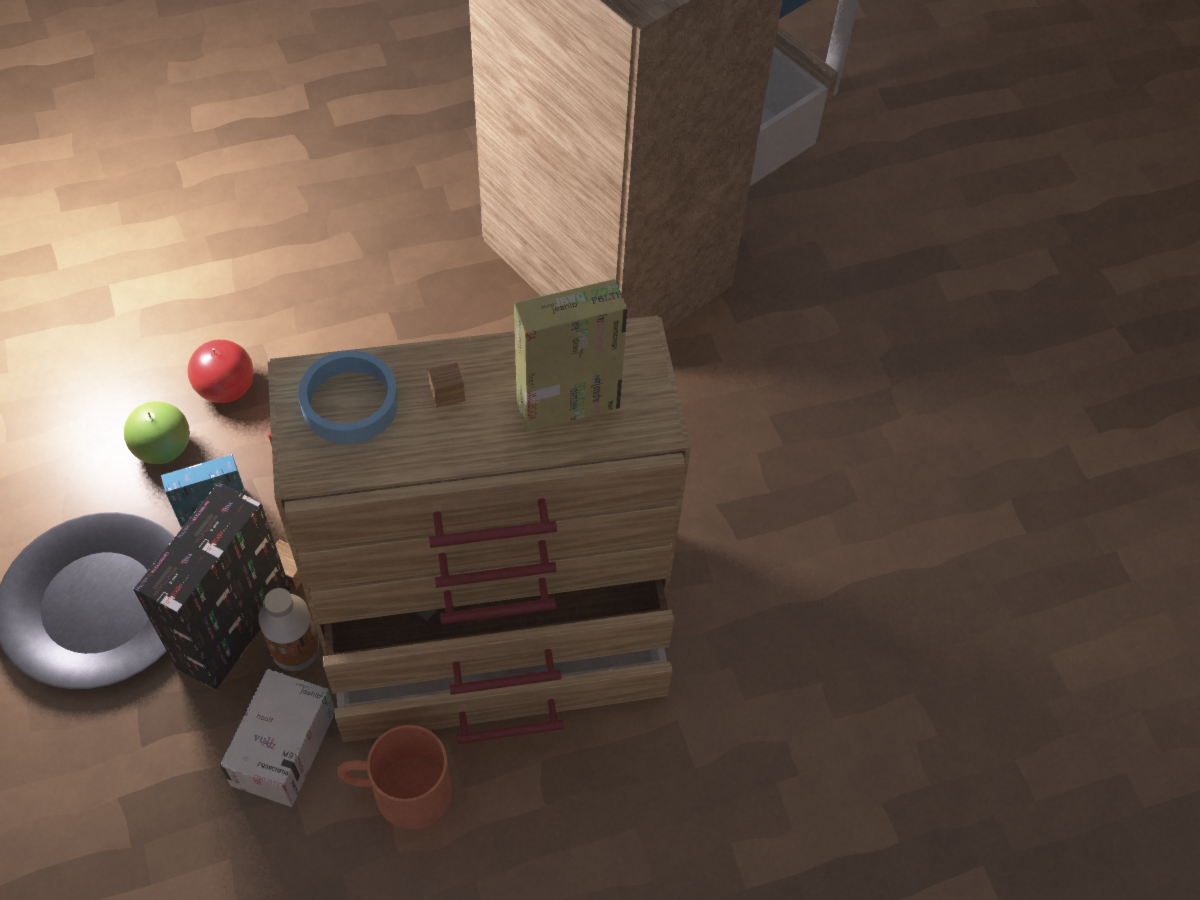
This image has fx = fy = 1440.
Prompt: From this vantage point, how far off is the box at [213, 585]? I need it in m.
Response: 1.54

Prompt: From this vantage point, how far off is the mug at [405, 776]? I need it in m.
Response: 1.61

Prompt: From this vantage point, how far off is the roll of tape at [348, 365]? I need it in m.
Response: 1.39

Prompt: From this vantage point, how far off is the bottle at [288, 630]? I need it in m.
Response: 1.60

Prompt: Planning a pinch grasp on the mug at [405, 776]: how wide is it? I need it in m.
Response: 0.11

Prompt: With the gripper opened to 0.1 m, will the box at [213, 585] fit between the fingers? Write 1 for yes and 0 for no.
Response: 0

